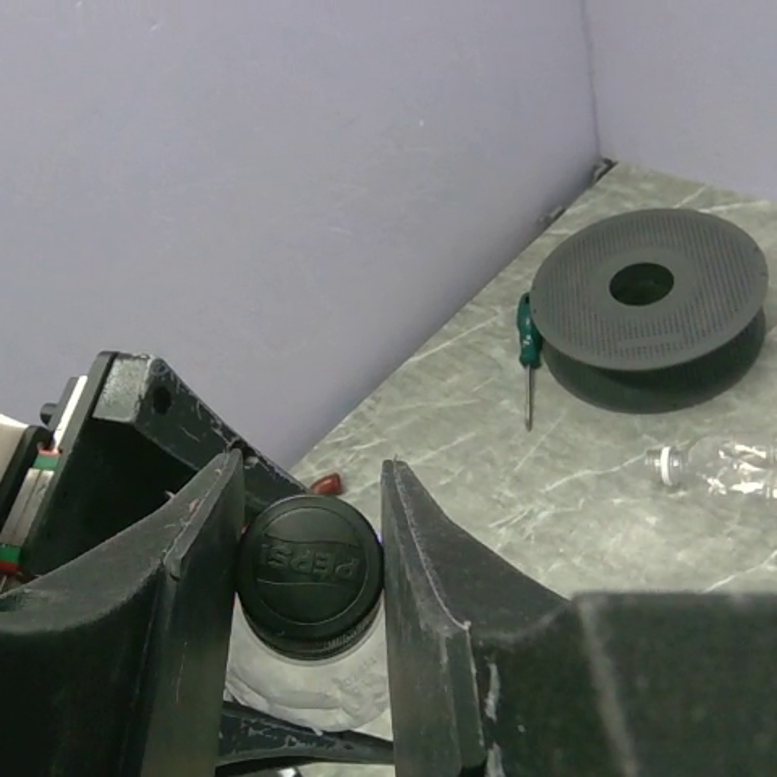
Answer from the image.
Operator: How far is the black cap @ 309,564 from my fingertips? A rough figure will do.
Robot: The separation between the fingertips and the black cap @ 309,564 measures 2 cm.
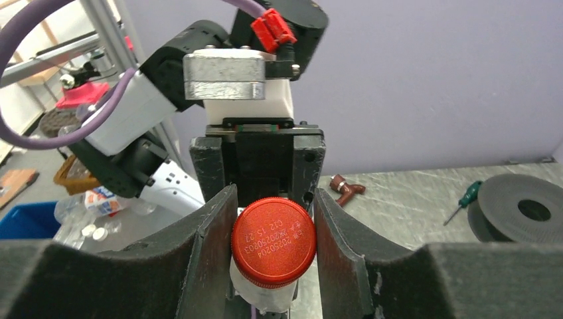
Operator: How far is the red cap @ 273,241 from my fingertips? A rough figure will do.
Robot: The separation between the fingertips and the red cap @ 273,241 measures 3 cm.
